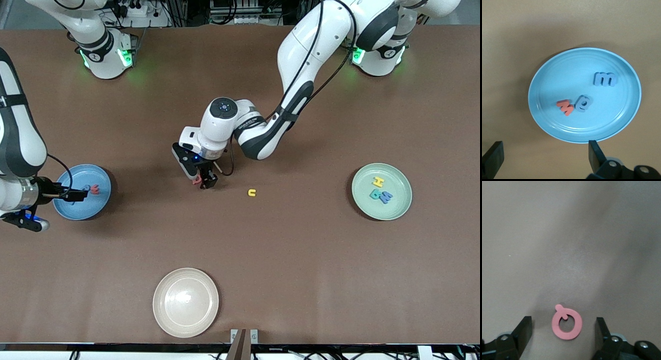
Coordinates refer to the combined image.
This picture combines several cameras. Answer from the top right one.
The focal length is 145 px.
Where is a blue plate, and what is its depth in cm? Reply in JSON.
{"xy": [547, 89], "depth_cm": 27.2}
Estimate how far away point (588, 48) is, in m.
0.212
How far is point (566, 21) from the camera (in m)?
0.221
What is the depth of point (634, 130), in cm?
31.0
